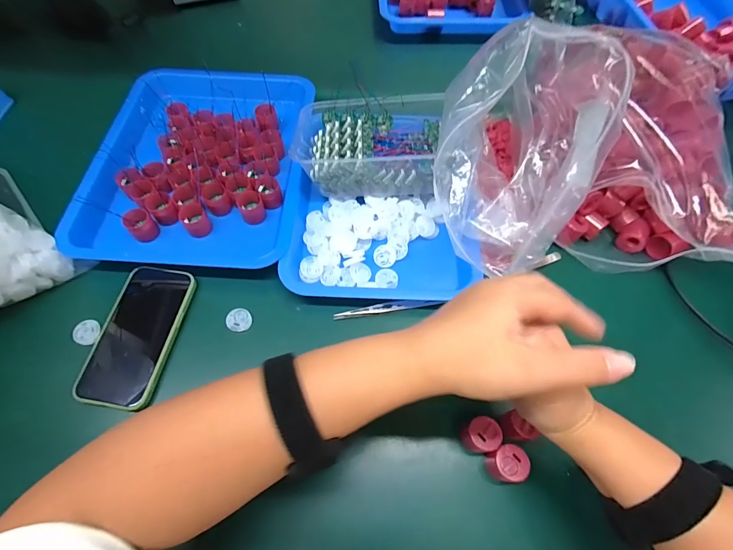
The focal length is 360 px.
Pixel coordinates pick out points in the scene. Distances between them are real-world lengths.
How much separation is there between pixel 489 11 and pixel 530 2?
0.070m

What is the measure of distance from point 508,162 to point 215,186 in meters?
0.387

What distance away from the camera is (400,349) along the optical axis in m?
0.216

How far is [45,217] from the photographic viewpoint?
46.3 centimetres

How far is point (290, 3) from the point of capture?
0.772 meters

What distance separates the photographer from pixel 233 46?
0.768 m

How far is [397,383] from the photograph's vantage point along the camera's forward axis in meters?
0.208

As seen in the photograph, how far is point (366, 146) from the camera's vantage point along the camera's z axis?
449 mm

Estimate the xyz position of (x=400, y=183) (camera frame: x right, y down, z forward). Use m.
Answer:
(0.041, -0.109, 0.437)

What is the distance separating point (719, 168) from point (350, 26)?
726 mm

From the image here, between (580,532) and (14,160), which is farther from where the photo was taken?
(14,160)

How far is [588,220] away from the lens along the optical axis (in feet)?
1.448

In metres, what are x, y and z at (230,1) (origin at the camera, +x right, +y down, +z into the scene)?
(-0.273, -0.549, 0.733)

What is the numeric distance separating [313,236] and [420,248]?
0.129m

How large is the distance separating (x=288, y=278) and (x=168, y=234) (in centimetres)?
18.3

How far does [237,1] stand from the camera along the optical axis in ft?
2.434

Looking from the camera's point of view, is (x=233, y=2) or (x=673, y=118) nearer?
(x=673, y=118)

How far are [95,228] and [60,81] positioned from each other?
0.485 metres

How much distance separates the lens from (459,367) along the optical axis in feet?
0.676

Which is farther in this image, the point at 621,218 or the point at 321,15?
the point at 321,15

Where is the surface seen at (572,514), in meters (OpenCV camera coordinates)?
(0.176, 0.205, 0.307)

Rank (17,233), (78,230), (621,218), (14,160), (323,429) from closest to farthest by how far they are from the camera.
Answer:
1. (323,429)
2. (17,233)
3. (78,230)
4. (621,218)
5. (14,160)

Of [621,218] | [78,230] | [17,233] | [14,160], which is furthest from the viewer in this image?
[14,160]
